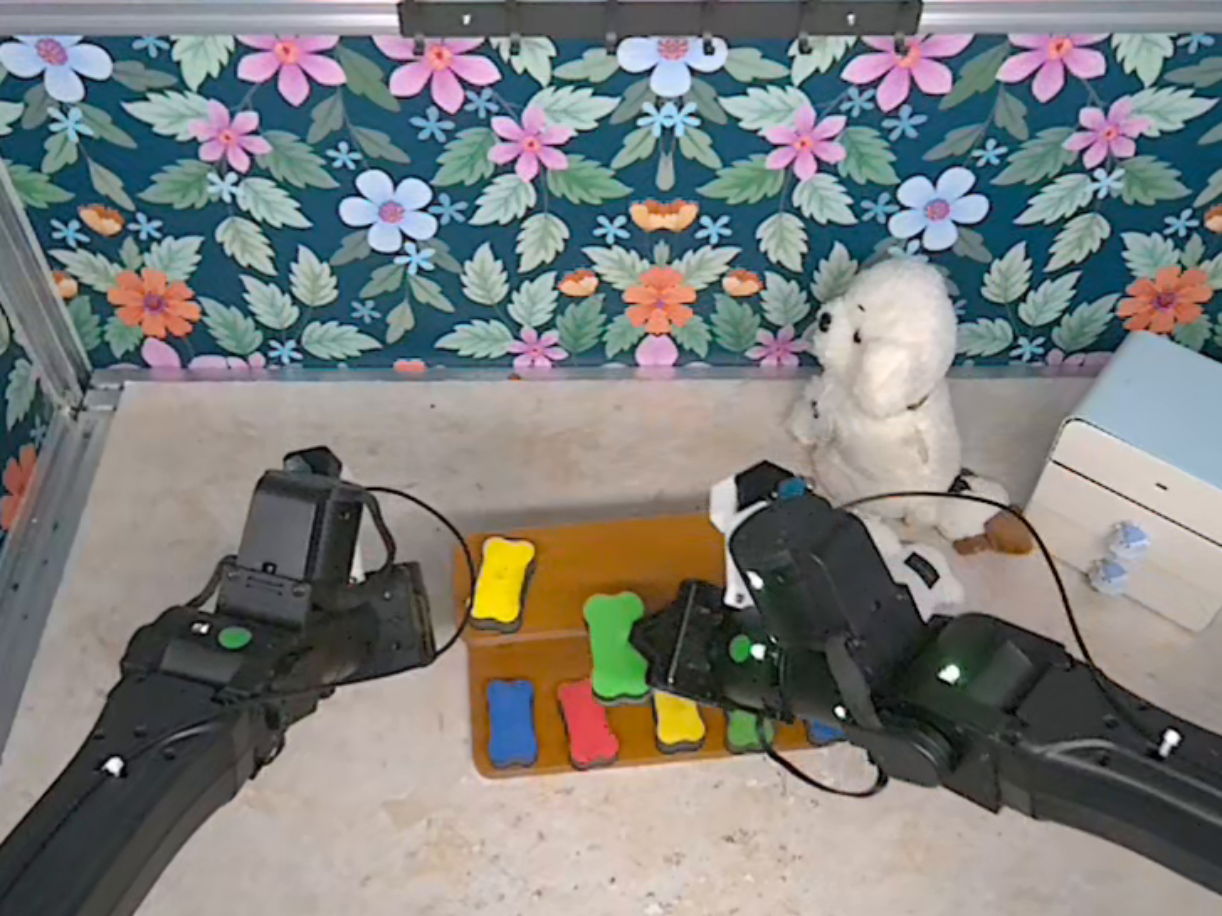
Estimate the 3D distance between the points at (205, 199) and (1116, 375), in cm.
80.6
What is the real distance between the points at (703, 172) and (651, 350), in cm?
21.4
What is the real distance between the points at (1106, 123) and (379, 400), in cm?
71.0
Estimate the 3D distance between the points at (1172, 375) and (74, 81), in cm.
93.9
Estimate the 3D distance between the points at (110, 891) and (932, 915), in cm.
61.3
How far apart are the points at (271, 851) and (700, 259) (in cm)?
64.4
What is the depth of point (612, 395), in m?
1.215
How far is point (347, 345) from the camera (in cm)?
124.5
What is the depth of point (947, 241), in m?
1.157
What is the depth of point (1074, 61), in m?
1.011
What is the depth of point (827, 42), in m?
1.001
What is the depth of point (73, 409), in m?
1.253
